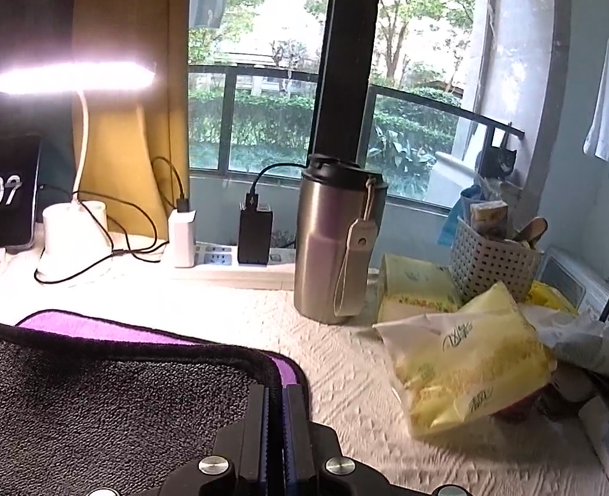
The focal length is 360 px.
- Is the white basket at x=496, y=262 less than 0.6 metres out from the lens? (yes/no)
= Yes.
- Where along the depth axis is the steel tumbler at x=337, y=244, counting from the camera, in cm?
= 34.7
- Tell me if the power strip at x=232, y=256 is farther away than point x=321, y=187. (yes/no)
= Yes.
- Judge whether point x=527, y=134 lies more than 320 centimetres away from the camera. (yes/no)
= No.
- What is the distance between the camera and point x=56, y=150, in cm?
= 44.7
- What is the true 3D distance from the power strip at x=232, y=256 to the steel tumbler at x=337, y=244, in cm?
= 16.0
